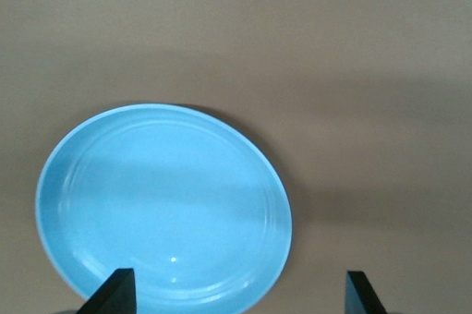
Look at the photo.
To point straight at the blue plate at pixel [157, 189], the robot's hand shifts in its camera picture up.
The blue plate is at a depth of 289 mm.
The left-right offset of the blue plate with respect to the end effector is 77 mm left.
